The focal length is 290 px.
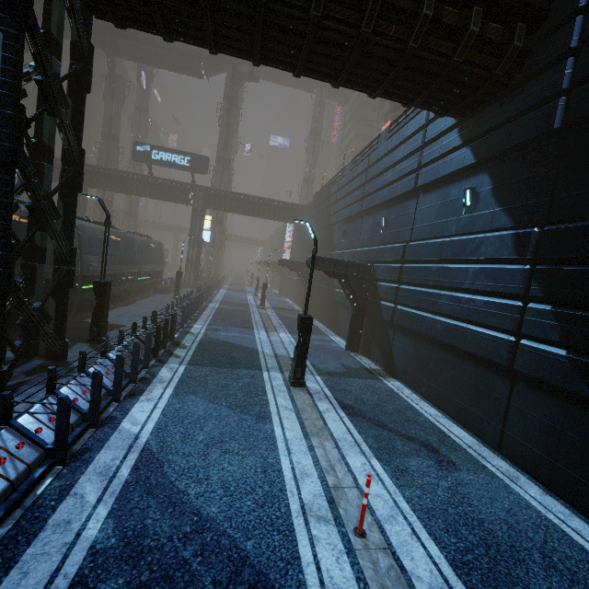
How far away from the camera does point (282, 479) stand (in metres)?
5.63

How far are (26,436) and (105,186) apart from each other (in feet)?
119

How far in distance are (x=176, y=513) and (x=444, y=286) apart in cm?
989

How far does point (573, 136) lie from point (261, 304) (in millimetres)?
22831

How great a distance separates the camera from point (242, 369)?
36.7ft

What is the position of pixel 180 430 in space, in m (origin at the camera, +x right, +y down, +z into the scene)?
(-2.60, 3.11, 6.74)

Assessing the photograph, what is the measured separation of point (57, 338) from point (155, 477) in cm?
639

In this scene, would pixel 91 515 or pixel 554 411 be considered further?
pixel 554 411

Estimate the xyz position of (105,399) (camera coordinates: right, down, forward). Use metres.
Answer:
(-4.65, 2.59, 7.23)

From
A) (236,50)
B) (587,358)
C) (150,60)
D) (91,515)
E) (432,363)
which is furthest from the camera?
(150,60)

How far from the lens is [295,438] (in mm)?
7086

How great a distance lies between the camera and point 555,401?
6.60 m

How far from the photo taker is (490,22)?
25.1ft

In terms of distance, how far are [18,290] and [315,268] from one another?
1141 cm

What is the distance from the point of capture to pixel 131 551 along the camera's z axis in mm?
3891

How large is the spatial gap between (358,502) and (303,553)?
1.49 m

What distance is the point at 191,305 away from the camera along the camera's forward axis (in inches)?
714

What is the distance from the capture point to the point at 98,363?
7988 millimetres

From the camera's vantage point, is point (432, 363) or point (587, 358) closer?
point (587, 358)

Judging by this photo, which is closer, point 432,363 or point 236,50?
point 236,50

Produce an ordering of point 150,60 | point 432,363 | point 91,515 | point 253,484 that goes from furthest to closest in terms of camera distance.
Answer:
point 150,60, point 432,363, point 253,484, point 91,515

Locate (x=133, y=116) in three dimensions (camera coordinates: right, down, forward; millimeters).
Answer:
(-27692, -30707, 50781)

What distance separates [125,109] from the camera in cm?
7675
